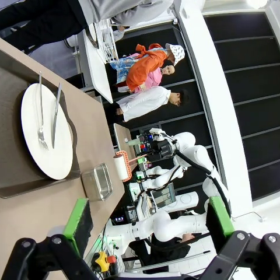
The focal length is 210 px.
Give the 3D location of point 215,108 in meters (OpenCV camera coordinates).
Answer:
(1.689, -0.712, 4.480)

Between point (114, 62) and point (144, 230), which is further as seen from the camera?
point (114, 62)

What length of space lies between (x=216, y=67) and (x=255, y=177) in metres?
2.74

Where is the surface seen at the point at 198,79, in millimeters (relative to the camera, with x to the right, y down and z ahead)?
(1323, -1374, 4561)

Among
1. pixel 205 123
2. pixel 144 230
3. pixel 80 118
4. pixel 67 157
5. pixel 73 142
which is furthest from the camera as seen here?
pixel 205 123

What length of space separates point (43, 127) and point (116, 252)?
93.8cm

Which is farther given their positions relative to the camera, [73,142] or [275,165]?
[275,165]

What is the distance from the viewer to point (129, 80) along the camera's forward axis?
211.2 cm

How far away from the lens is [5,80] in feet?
1.27

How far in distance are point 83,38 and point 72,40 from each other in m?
2.12

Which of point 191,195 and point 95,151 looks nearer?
point 95,151

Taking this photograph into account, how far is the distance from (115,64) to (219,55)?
3326mm

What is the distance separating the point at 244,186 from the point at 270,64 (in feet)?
10.15

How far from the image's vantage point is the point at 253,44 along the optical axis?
4380 millimetres

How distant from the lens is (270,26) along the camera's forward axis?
430.7 cm

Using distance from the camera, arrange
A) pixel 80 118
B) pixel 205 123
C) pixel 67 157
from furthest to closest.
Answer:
pixel 205 123
pixel 80 118
pixel 67 157

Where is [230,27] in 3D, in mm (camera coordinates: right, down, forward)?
(2214, -2803, 4430)

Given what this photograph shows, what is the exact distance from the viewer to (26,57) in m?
0.49

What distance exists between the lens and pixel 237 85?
14.577ft

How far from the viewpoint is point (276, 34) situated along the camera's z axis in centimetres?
422.5

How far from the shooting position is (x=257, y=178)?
4465mm

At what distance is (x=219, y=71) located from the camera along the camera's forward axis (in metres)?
4.46

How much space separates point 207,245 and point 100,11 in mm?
4330
